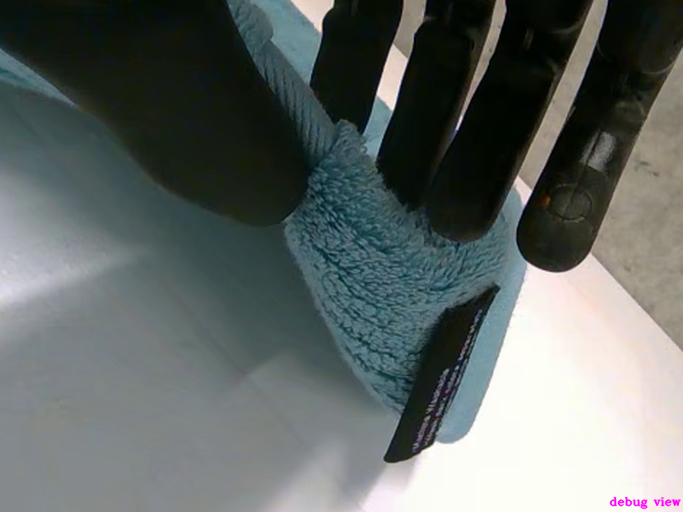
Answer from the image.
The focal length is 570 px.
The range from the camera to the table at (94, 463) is 14.3 cm.
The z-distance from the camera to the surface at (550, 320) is 40.9 cm.
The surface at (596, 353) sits 42.8 cm from the camera.
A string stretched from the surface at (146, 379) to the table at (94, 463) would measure 2.8 cm.
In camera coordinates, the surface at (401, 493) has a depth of 19.9 cm.
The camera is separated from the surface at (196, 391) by 17.3 cm.
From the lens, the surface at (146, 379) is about 16.5 cm away.
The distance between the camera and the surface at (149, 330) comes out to 17.6 cm.
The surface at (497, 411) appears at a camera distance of 27.6 cm.
